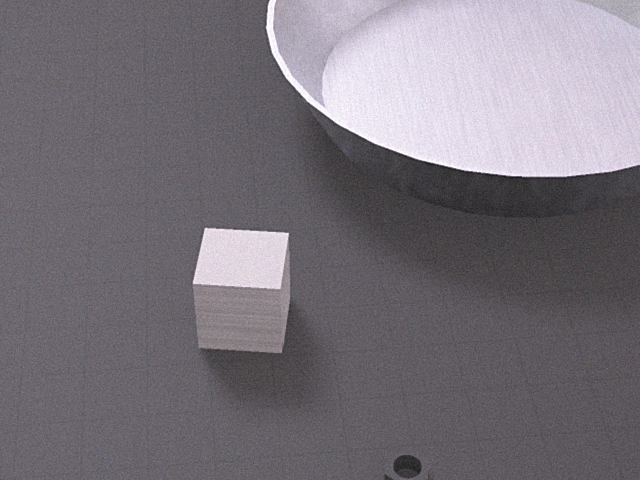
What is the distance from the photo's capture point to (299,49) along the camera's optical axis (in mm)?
660

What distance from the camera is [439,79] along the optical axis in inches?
26.57

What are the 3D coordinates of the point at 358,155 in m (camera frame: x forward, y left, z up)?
(0.606, -0.018, 0.039)

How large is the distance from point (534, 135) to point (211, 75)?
0.170 m

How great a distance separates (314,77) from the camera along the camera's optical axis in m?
0.665

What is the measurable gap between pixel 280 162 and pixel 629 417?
211 mm

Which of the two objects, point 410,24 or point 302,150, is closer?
point 302,150

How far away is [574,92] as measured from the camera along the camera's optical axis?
2.187ft

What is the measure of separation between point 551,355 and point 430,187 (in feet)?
0.320

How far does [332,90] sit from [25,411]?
240 mm

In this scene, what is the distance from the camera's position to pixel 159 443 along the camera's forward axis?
1.668 ft

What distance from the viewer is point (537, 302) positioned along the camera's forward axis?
0.564 m

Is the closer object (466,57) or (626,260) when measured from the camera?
(626,260)

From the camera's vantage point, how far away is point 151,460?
502 mm

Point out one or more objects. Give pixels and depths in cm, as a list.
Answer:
- block [242, 290]: 51.9 cm

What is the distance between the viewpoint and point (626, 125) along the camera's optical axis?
647 mm

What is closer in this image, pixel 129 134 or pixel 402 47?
pixel 129 134

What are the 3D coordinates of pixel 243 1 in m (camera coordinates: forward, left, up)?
(0.735, 0.043, 0.133)
